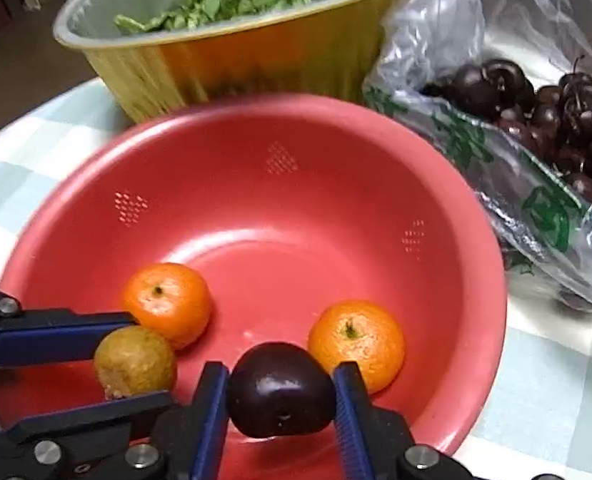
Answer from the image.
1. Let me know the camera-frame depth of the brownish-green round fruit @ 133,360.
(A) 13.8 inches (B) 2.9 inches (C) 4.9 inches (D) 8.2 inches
C
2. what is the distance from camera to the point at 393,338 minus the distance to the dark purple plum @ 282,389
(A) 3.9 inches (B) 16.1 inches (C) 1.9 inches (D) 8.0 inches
C
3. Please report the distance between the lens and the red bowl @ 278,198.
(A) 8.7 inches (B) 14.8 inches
A
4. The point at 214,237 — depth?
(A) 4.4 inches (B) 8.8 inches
B
